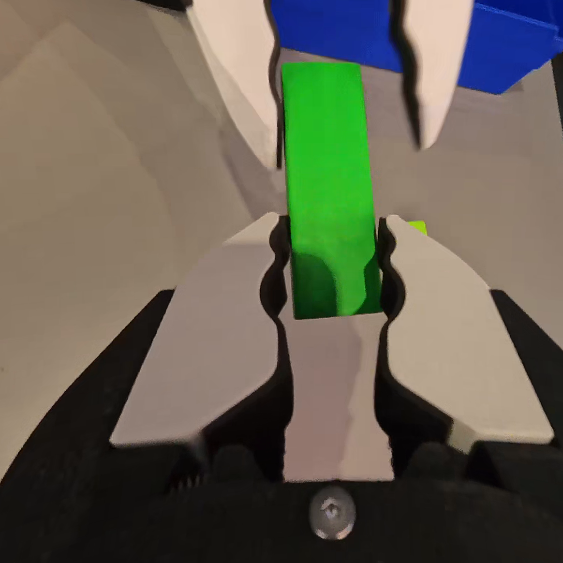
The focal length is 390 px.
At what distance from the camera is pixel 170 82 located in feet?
1.071

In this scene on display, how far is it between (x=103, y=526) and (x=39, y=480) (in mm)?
14

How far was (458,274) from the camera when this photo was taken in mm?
94

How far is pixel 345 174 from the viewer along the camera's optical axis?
129 millimetres

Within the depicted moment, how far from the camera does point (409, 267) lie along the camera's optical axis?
98 millimetres

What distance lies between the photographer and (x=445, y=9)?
11.0 cm

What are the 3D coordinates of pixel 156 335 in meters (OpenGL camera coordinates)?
(-0.025, -0.010, -0.088)

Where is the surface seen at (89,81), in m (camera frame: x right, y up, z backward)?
(-0.147, 0.159, -0.315)

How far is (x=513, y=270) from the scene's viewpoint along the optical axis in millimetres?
347

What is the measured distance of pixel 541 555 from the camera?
0.151 ft

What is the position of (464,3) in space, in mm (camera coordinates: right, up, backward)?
(59, 89, -109)

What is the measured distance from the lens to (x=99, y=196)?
0.300 m

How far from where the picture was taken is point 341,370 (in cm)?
30.3
